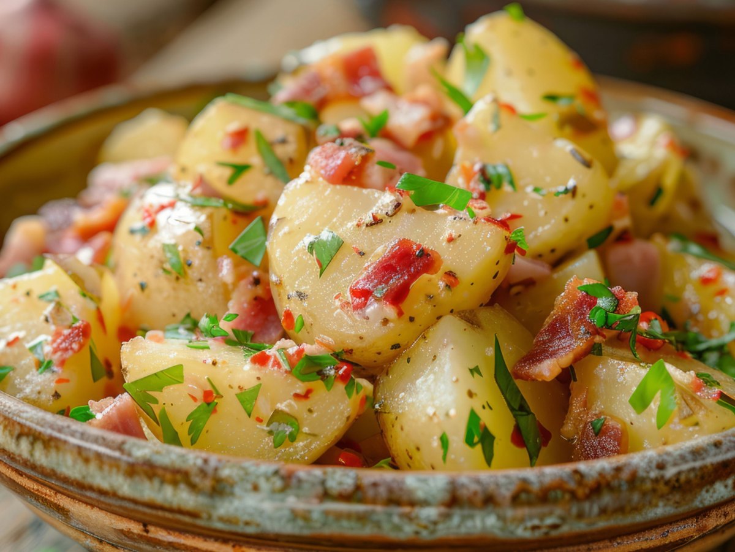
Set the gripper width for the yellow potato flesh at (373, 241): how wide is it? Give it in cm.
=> 3.6
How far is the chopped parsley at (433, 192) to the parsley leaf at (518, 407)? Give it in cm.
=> 4.8
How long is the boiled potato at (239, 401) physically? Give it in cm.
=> 4.5
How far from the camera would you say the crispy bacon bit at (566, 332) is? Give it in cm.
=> 22.8
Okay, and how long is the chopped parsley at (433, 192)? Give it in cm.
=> 1.5
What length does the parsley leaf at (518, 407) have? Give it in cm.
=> 2.6
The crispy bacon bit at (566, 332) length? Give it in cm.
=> 2.6
